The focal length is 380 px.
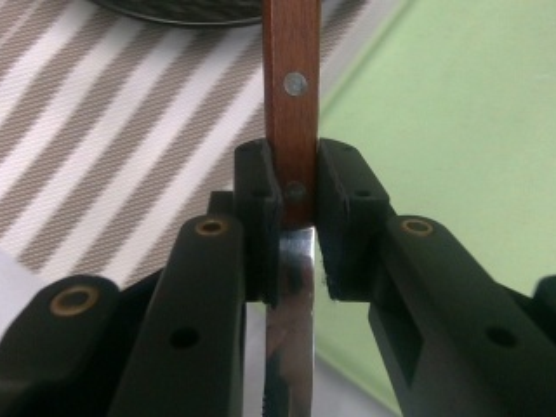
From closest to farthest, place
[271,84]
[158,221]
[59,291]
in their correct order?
[59,291] < [271,84] < [158,221]

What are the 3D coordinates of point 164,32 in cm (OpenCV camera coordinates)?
(-5.4, -8.4, 17.8)

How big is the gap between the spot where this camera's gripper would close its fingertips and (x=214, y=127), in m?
0.085

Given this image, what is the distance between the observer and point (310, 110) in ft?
0.313

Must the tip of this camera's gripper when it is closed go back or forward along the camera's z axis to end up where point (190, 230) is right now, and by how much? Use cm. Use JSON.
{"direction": "back", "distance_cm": 3.0}

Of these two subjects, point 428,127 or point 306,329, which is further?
point 428,127

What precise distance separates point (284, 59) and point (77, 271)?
0.458 ft

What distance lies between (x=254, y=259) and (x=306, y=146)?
33 mm

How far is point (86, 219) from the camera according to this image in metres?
0.172

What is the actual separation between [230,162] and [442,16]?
12.6cm

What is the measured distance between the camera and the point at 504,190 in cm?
18.7

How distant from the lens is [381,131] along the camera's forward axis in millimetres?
182

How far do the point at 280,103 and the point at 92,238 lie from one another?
12.3 centimetres

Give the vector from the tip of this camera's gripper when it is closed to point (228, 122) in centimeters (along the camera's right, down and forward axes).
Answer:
(-2.5, -3.6, 7.2)

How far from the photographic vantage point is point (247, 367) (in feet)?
0.577

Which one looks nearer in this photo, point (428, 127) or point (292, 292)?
point (292, 292)

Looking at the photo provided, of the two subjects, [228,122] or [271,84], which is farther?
[228,122]

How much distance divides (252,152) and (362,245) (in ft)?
0.121

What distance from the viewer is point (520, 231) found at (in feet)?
0.615

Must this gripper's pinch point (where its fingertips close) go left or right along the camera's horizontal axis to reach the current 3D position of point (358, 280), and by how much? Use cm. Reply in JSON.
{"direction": "right", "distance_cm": 1.7}

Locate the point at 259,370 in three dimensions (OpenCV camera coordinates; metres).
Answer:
(-0.009, 0.076, 0.177)

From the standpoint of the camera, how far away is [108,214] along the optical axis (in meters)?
0.173

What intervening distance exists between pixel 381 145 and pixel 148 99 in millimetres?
113

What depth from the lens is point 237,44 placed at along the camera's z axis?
0.180 meters

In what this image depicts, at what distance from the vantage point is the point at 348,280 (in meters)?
0.087

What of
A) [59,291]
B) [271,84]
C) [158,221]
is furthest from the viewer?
[158,221]

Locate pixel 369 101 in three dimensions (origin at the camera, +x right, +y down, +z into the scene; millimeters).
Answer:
(44, -51, 182)
